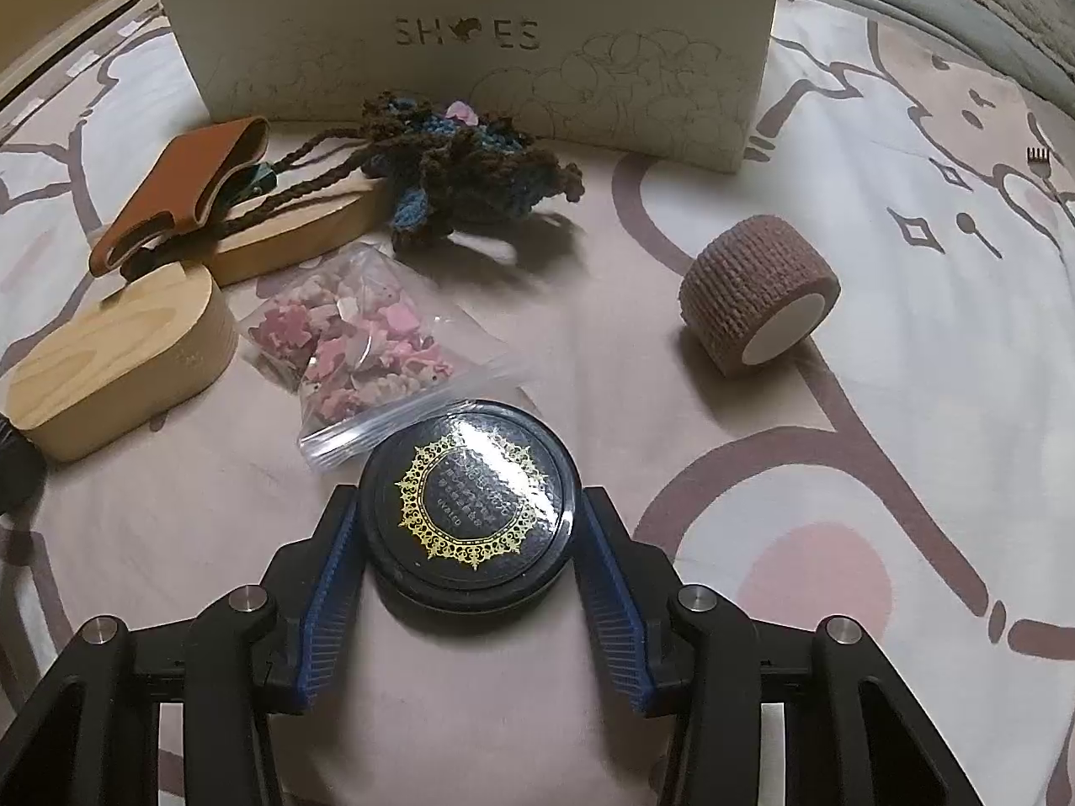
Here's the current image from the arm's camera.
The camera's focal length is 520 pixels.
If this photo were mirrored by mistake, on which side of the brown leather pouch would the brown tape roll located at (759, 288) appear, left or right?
left
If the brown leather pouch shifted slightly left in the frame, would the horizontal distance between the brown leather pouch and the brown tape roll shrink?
no
